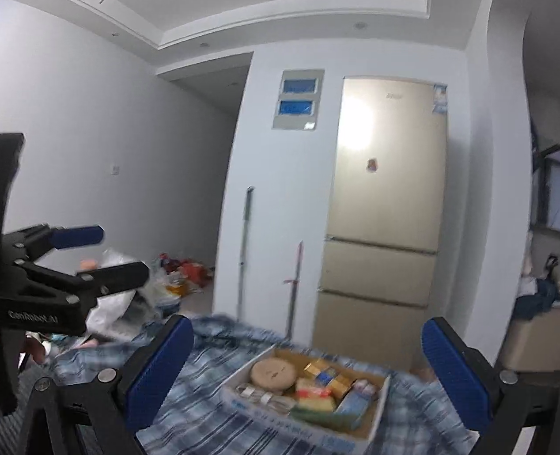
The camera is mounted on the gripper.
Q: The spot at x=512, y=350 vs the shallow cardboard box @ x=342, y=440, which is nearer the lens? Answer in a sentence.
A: The shallow cardboard box @ x=342, y=440 is closer.
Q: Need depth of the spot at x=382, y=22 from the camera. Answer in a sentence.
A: The spot at x=382, y=22 sits about 1.42 metres away.
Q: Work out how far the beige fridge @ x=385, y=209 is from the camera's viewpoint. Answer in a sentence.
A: The camera is 1.15 metres from the beige fridge @ x=385, y=209.
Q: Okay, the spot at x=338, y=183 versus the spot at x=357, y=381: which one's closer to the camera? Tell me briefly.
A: The spot at x=357, y=381, it seems.
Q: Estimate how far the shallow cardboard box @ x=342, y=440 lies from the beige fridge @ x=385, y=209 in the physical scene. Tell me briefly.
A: 1.03 metres or so.
